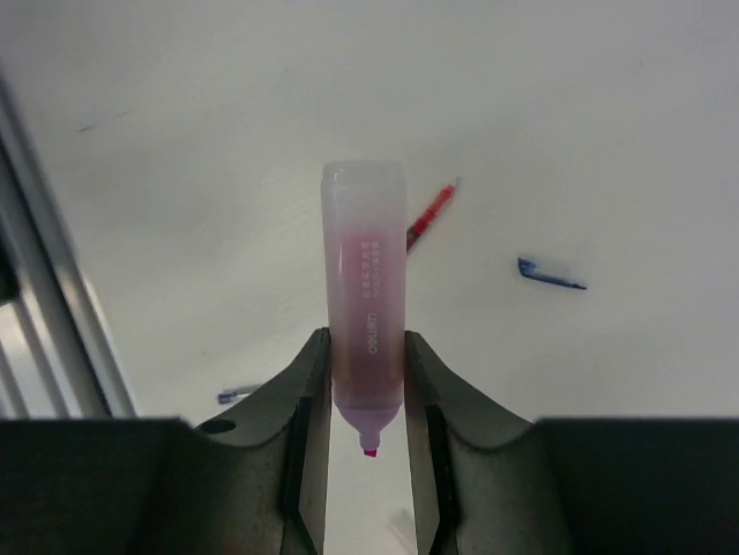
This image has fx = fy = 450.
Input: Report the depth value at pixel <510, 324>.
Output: About 31.6 centimeters.
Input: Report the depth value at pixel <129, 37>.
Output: About 33.1 centimeters.
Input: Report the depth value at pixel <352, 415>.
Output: About 14.3 centimeters.
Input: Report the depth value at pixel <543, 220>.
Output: About 31.5 centimeters.
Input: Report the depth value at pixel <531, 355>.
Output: About 31.6 centimeters.
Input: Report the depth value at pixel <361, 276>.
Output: About 12.7 centimeters.
